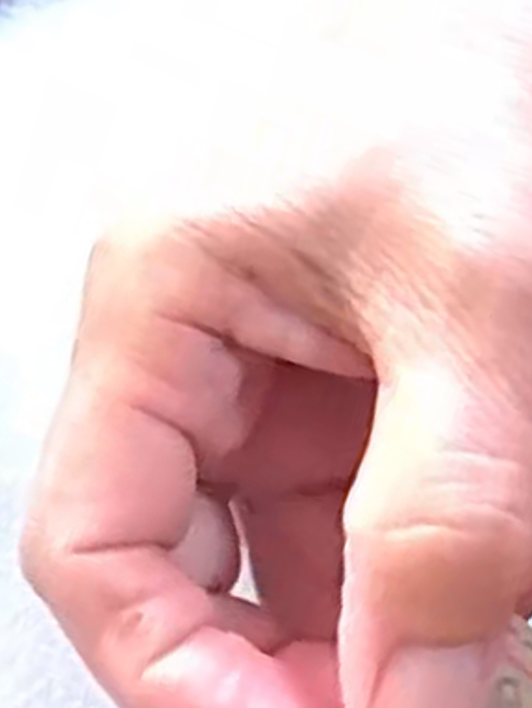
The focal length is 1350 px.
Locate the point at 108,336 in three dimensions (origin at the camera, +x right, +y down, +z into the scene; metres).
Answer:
(-0.021, -0.002, 0.179)

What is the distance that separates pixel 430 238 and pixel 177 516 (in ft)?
0.165

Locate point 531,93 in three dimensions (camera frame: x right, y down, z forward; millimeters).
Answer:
(35, -34, 175)

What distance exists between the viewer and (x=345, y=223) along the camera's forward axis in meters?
0.173

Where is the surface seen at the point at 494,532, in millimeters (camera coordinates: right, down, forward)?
(27, 21, 158)

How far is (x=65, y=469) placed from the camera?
17.8 centimetres

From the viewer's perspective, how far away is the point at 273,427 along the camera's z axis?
0.680ft

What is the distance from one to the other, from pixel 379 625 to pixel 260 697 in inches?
0.84

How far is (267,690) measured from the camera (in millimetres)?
176

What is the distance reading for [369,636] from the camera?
0.164 m

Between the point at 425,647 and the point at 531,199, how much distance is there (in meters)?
0.057

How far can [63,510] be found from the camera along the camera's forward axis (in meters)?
0.177

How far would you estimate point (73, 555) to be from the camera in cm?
17.6

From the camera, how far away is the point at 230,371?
181mm

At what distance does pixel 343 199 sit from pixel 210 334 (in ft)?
0.082

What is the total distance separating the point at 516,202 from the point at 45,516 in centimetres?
7.3

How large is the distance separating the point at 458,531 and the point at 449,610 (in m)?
0.011

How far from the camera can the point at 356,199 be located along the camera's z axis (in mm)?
173
